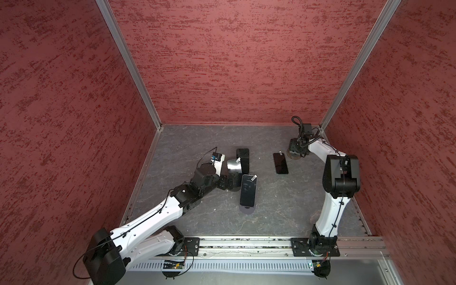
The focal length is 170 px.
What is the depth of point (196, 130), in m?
1.210
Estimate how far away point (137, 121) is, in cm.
100.9
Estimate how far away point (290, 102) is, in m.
1.110
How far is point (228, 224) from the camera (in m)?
0.820
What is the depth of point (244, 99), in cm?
109.4
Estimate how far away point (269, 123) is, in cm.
126.3
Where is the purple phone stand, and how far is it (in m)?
(247, 210), 0.860 m
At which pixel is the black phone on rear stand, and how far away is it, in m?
(244, 154), 0.938 m
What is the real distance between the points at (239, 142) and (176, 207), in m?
0.676
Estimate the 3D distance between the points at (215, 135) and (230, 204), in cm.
48.4
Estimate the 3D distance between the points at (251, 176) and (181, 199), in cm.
36.4
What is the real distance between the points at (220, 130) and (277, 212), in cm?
63.4
